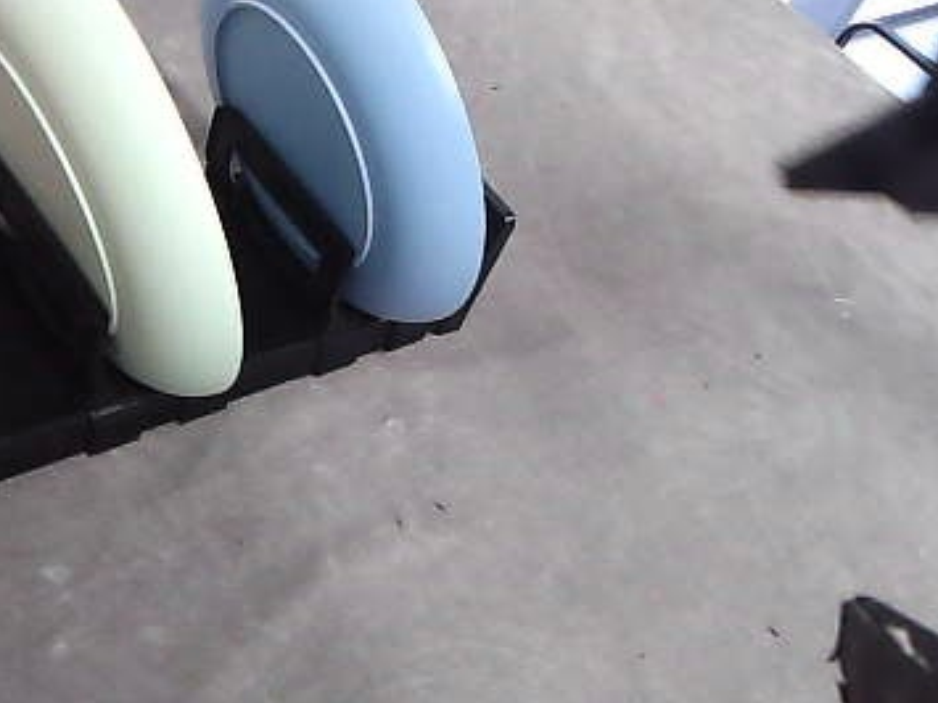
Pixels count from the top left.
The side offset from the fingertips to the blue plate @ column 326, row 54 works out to 25 millimetres to the left.
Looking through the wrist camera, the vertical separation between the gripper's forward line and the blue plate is 19 millimetres up.
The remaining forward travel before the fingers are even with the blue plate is 351 millimetres.
